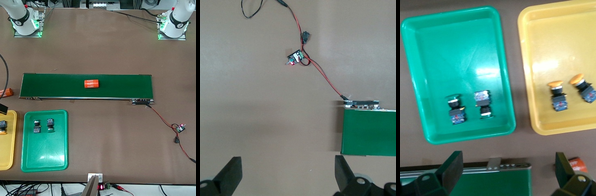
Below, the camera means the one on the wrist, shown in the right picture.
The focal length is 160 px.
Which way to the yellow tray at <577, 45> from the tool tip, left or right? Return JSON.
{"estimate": "right"}
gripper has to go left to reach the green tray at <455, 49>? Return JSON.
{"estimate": true}
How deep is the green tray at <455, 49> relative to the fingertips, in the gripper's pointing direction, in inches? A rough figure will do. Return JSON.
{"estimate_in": 11}
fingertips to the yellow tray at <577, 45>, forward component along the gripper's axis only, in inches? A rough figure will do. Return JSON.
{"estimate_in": 11}
